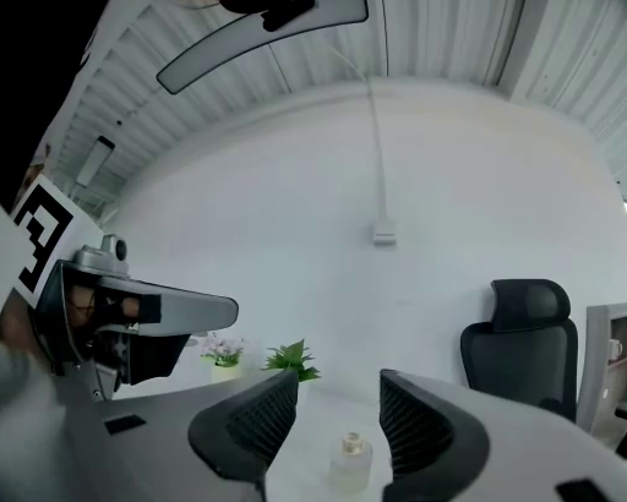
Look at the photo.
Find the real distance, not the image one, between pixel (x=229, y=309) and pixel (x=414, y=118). 120.9 cm
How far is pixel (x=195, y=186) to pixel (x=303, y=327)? 121.6 cm
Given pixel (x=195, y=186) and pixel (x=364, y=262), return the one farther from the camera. pixel (x=195, y=186)
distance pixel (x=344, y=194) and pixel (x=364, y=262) 31.9 cm
